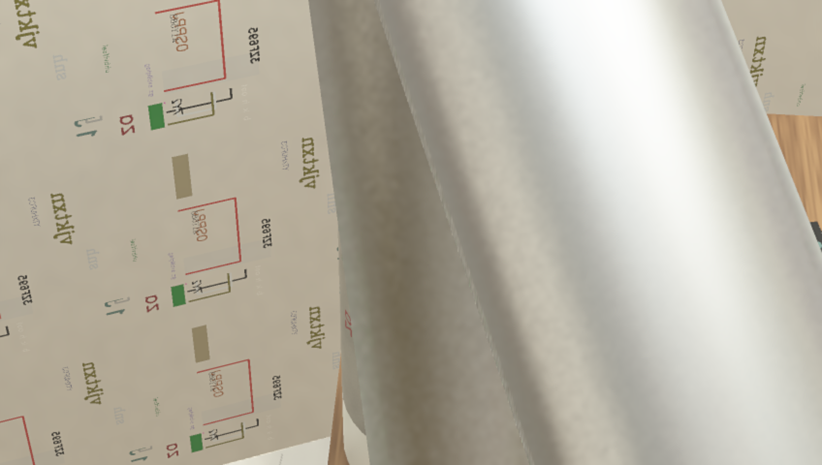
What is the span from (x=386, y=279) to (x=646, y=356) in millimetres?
180

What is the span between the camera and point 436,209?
0.49 metres

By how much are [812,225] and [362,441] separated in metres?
0.26

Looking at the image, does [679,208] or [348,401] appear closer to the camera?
[679,208]

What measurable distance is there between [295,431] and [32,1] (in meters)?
0.50

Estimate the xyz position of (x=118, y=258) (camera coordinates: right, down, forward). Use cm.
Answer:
(-20.3, 1.8, 123.0)

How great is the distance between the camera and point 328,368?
1.39 metres

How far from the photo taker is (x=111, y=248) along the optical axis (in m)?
1.22

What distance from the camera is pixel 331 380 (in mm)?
1401

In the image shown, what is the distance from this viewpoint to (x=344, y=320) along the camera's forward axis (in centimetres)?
80.0

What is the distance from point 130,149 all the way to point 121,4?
0.391 ft

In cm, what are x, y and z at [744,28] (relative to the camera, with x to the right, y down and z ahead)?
(24.1, -14.7, 128.0)

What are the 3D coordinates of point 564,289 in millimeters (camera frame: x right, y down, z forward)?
(30, 11, 348)

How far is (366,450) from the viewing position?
2.769 feet

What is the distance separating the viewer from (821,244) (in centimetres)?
89.6

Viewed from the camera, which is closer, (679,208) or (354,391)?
(679,208)

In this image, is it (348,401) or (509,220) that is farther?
(348,401)

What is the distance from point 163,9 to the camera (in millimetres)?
1094

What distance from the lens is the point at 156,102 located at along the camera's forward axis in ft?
3.75

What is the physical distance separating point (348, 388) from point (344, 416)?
0.102 ft

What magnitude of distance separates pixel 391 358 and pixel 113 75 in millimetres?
629
